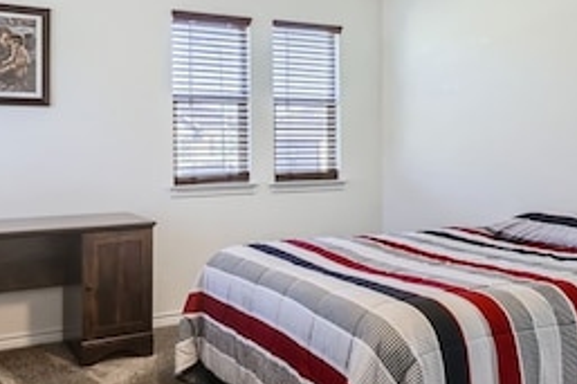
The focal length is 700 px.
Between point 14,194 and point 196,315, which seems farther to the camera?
point 14,194

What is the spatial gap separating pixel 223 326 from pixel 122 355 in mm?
990

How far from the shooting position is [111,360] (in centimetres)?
386

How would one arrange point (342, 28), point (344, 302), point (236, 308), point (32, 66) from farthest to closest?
1. point (342, 28)
2. point (32, 66)
3. point (236, 308)
4. point (344, 302)

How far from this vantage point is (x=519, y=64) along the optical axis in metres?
4.26

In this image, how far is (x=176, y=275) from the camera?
185 inches

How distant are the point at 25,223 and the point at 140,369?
3.42 feet

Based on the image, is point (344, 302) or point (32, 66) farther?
point (32, 66)

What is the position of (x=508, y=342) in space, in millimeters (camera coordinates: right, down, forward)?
(732, 494, 2386)

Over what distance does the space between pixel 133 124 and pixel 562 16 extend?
2689 millimetres

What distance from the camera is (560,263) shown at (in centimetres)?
304

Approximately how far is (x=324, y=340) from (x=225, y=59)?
277 centimetres

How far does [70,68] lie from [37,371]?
69.7 inches

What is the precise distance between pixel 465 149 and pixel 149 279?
7.35ft

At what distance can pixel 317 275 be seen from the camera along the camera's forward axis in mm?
2857

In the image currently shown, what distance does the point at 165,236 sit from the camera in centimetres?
463

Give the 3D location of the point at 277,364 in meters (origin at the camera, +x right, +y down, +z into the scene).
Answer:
(-0.04, 0.66, 2.75)

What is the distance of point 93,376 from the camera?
3643 millimetres

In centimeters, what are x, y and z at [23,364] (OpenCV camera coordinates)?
(-143, 92, 382)

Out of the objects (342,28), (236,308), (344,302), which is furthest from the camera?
(342,28)

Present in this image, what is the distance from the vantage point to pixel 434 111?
16.2 ft

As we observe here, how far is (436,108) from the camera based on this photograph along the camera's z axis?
16.1 ft

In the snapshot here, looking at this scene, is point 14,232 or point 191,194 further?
point 191,194
